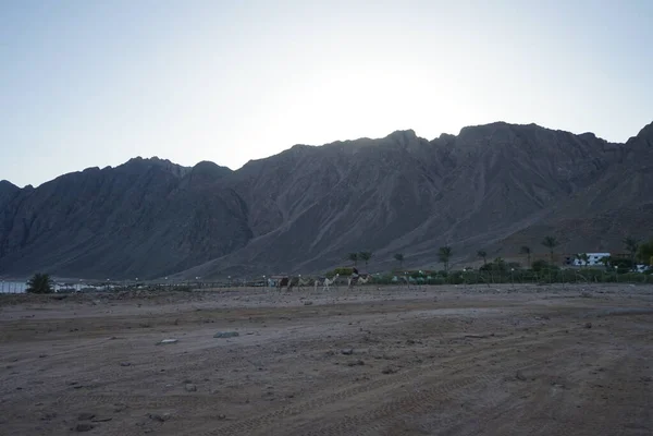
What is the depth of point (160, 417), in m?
7.625
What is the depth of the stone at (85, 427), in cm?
720.7
